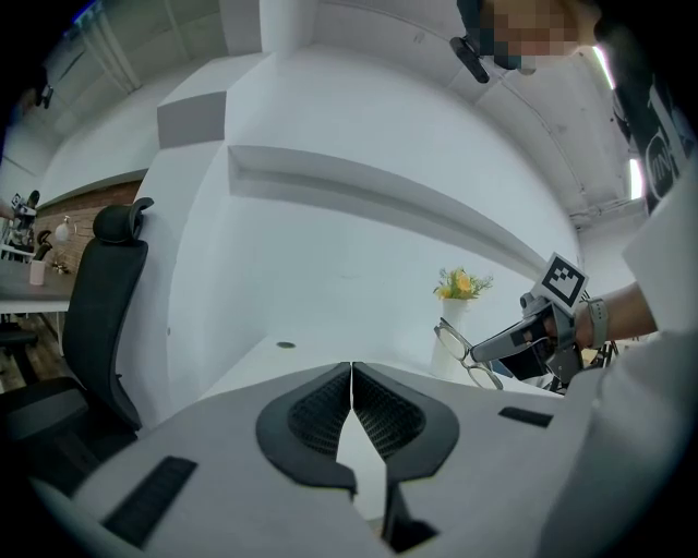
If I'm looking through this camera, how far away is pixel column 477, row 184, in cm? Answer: 72.1 cm
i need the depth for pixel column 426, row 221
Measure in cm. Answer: 81.4 cm
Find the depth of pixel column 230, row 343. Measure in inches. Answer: 22.8 in
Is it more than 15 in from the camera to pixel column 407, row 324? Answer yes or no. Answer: Yes
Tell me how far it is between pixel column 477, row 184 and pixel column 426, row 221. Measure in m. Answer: 0.392 m
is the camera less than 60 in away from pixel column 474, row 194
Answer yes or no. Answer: Yes
